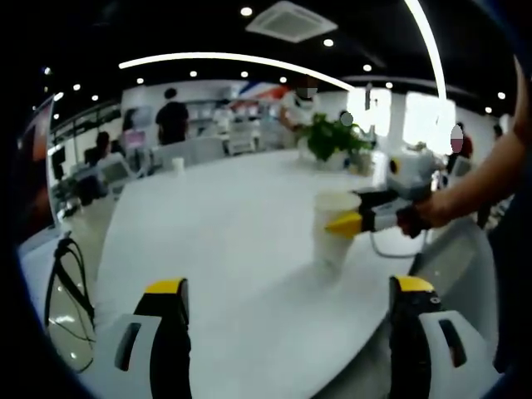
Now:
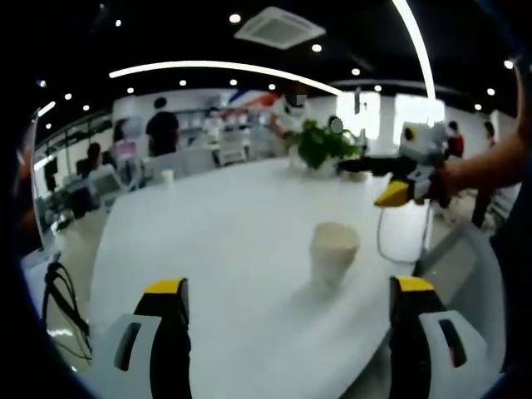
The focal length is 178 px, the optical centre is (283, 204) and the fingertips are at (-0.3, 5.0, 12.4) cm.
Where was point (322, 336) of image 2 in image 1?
[321, 322]
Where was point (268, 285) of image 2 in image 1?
[272, 272]
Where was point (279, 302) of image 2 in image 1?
[281, 288]
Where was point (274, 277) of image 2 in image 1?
[278, 264]
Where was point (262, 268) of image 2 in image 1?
[266, 254]
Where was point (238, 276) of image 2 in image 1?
[242, 262]
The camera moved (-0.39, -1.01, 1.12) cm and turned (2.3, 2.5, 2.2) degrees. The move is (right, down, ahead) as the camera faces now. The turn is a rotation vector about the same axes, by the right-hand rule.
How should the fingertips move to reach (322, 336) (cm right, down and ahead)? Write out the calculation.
Same point in image 1: (321, 322)
Lens distortion: too large to triangulate
Depth by eye: about 21.3 cm
Right of the camera: about 6.1 cm
Down from the camera: about 20.1 cm
From the fingertips = (right, down, depth) - fingertips = (6.1, 20.1, 21.3) - (-0.3, 5.0, 12.4) = (6.4, 15.1, 8.9) cm
Would closing now pinch that exact spot? no
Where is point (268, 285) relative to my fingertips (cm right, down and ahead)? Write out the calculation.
Same point in image 1: (272, 272)
Lens distortion: small
Without the rotation = (272, 272) rotated by (-2.3, -2.5, -2.2) degrees = (267, 281)
Disparity in y = 281 - 285 = -4 px, too small to triangulate
Depth by eye: about 31.8 cm
Right of the camera: about -2.7 cm
Down from the camera: about 15.6 cm
From the fingertips = (right, down, depth) - fingertips = (-2.7, 15.6, 31.8) - (-0.3, 5.0, 12.4) = (-2.4, 10.6, 19.4) cm
Would closing now pinch that exact spot? no
